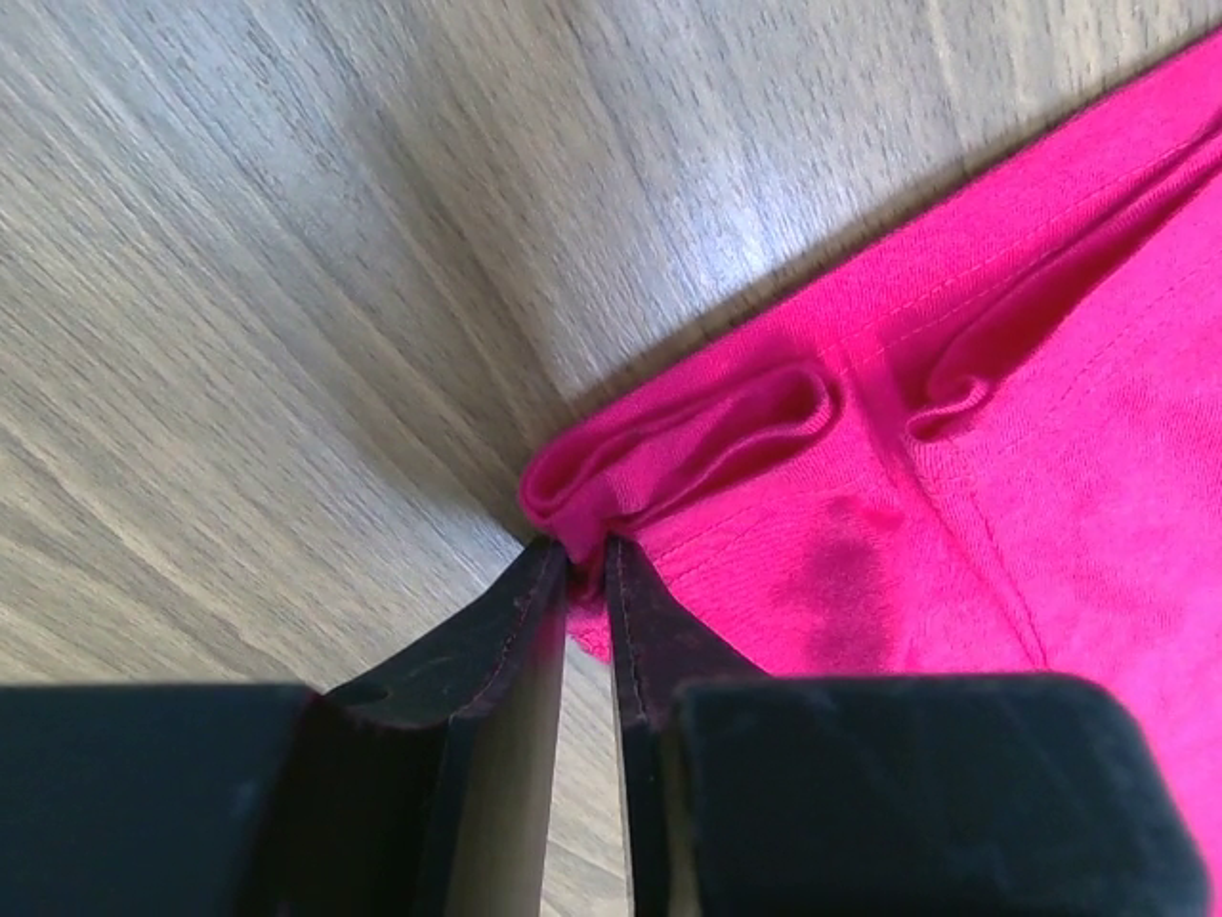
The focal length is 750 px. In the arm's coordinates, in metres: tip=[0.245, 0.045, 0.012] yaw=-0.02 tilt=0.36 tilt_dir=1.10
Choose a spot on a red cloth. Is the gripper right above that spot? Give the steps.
Red cloth: pixel (948, 463)
Where the gripper would land: (587, 550)
Error right in the image ≈ 0.066 m
Error up in the image ≈ 0.021 m
Image right, in the arm's axes = (cos(yaw), sin(yaw)) = (cos(-0.02), sin(-0.02)) = (1.000, -0.020)
Image up, in the arm's axes = (-sin(yaw), cos(yaw)) = (0.020, 1.000)
Move = error right * image right + error up * image up = 0.066 * (1.000, -0.020) + 0.021 * (0.020, 1.000) = (0.066, 0.020) m
Goal = tip + move = (0.245, 0.045) + (0.066, 0.020) = (0.311, 0.065) m
Length of the move = sqrt(0.066^2 + 0.020^2) = 0.069 m
Lined up (within 0.02 m)? 0.069 >= 0.02, so no
